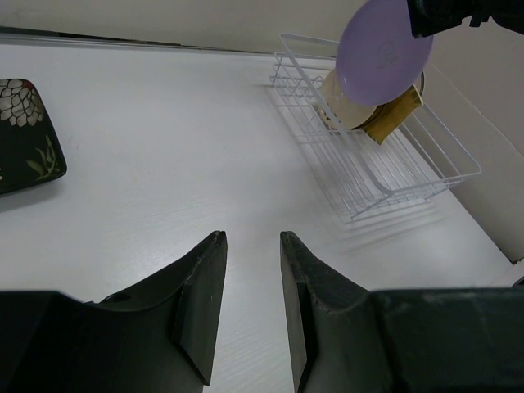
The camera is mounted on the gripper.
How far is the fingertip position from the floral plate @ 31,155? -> about 402 mm
